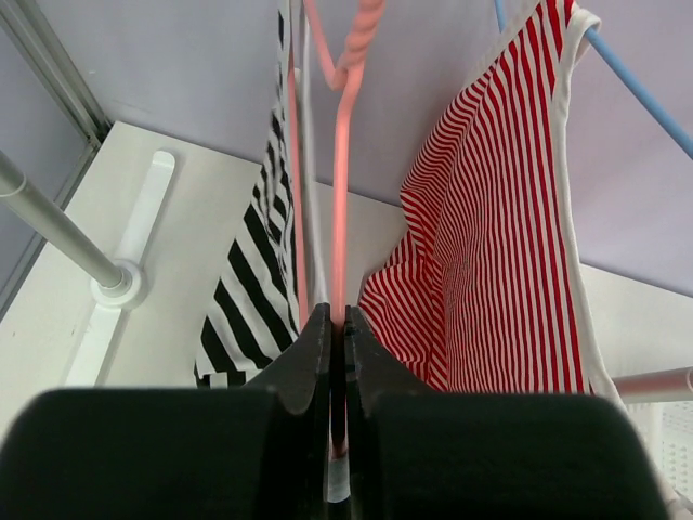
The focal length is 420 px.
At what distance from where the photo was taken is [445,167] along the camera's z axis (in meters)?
0.40

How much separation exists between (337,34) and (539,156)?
8.24 inches

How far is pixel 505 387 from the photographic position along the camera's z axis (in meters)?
0.31

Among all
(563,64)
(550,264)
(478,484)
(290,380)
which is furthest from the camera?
(550,264)

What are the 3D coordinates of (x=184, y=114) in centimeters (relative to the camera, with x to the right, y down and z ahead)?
(-20.6, -18.8, 52.8)

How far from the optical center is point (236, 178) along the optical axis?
22.62 inches

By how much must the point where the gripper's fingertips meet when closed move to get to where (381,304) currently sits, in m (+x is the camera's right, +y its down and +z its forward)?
(0.043, 0.031, 0.375)

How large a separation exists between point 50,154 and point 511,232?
55.4 cm

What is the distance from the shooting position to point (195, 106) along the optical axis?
508mm

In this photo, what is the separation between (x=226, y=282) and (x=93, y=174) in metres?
0.23

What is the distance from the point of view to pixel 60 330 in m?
0.48

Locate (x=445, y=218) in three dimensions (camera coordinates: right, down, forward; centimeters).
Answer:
(9.6, -4.5, 41.4)

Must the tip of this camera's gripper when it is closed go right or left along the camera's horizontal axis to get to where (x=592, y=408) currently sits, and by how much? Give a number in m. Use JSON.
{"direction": "right", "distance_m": 0.022}

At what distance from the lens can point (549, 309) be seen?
251mm

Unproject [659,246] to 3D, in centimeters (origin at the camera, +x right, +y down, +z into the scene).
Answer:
(39.5, -2.2, 52.8)

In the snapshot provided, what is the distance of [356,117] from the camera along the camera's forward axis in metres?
0.45

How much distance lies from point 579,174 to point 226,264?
0.42 m

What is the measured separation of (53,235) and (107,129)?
32.1 cm

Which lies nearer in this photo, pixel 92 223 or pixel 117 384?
pixel 117 384

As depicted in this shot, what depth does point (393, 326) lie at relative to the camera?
0.52 m

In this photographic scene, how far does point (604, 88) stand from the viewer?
0.34m

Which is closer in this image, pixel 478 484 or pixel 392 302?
pixel 478 484

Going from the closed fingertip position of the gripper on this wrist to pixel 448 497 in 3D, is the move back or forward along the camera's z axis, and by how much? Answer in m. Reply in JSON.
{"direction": "back", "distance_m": 0.115}

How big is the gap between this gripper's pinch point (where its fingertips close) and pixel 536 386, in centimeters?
18.2

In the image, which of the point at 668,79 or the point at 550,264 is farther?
the point at 668,79

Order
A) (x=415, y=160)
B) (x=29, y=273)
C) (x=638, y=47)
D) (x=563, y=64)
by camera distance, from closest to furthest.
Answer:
(x=563, y=64) < (x=638, y=47) < (x=415, y=160) < (x=29, y=273)

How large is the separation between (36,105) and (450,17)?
46.8 cm
